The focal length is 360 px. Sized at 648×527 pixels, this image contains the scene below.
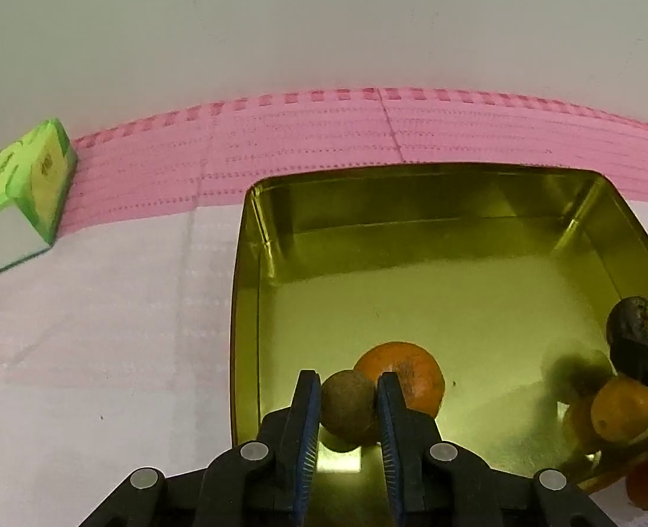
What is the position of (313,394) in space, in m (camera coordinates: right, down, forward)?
(-0.003, 0.040, 0.106)

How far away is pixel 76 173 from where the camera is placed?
303 mm

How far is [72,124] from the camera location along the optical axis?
0.326 m

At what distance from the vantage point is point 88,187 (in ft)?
0.935

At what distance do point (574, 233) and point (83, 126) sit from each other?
1.610ft

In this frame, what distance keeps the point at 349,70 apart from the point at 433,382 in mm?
303

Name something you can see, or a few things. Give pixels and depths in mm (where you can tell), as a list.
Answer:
- small brown fruit (348, 409): 117 mm
- gold tray (251, 302)
- tangerine (407, 376)

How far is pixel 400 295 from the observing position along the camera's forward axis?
197mm

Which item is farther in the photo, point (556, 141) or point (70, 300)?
point (556, 141)

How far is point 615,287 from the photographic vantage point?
0.610 feet

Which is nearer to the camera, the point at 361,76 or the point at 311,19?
the point at 311,19

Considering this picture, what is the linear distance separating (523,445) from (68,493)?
0.244 m

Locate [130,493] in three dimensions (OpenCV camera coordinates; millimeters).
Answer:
(-44, 50, 60)

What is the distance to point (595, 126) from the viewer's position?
30.3 cm

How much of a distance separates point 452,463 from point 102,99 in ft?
1.406

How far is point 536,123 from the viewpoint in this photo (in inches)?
11.92

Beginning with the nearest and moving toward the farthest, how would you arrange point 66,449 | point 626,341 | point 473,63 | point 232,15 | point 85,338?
point 626,341 → point 66,449 → point 85,338 → point 232,15 → point 473,63

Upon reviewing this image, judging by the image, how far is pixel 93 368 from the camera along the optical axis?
0.585 ft
